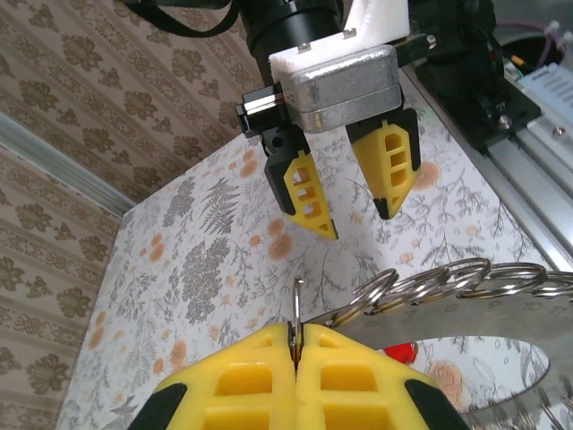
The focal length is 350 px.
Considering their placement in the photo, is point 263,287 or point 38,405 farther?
point 38,405

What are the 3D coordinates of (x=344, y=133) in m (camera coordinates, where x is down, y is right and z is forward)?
(-0.126, 0.084, 0.537)

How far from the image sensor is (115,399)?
50.0 centimetres

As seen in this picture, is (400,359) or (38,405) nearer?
(400,359)

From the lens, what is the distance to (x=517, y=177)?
13.41 inches

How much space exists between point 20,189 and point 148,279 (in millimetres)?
361

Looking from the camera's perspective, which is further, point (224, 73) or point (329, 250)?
point (224, 73)

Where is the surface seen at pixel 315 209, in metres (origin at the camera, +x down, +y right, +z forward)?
(-0.004, 0.016, 0.219)

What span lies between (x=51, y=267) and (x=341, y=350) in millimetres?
798

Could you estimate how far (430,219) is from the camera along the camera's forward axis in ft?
1.209

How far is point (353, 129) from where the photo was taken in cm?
23.6

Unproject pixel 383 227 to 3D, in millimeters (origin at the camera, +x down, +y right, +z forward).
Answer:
(14, 107, 398)

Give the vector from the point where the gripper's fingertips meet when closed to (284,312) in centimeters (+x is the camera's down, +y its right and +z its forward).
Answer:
(8.0, -0.8, 31.9)

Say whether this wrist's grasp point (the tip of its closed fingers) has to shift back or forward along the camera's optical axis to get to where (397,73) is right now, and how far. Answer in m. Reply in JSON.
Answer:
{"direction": "forward", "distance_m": 0.039}

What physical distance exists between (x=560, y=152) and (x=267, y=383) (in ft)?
1.240

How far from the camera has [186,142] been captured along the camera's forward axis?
812 mm

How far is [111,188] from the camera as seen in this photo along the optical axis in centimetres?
88.2

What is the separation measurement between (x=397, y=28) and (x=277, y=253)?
0.367 metres

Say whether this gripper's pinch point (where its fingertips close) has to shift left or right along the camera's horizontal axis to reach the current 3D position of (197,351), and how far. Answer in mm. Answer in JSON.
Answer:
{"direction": "left", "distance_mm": 124}

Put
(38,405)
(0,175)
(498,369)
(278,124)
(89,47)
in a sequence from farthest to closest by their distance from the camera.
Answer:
(0,175), (89,47), (38,405), (498,369), (278,124)

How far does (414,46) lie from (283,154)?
87 mm

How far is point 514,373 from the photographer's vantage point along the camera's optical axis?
0.257 m

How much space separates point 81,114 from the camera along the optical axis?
2.415 ft

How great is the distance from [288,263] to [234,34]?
1.509 feet

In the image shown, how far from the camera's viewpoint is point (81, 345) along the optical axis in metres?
0.644

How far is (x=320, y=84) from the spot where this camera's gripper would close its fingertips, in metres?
0.090

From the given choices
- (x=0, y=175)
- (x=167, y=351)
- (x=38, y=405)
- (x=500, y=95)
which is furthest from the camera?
(x=0, y=175)
